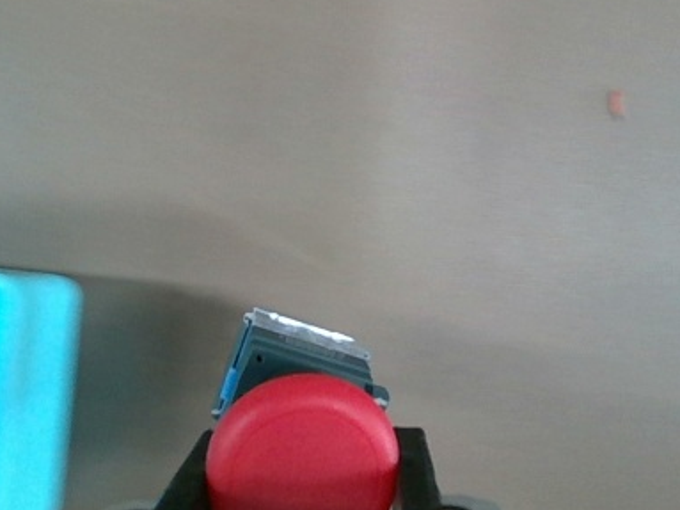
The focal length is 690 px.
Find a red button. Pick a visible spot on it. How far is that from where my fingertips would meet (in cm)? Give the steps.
Where the fingertips would meet: pixel (312, 468), depth: about 16.4 cm
Red button: pixel (304, 450), depth: about 13.1 cm
Forward = object depth - fingertip depth = 13.1 - 16.4 = -3.3 cm
Right of the fingertips: about 0.1 cm
Down from the fingertips: about -1.6 cm
Total distance = sqrt(forward^2 + right^2 + down^2) = sqrt((-3.3)^2 + 0.1^2 + (-1.6)^2) = 3.7 cm
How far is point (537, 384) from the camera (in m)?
0.27
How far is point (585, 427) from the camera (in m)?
0.28
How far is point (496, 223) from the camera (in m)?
0.27
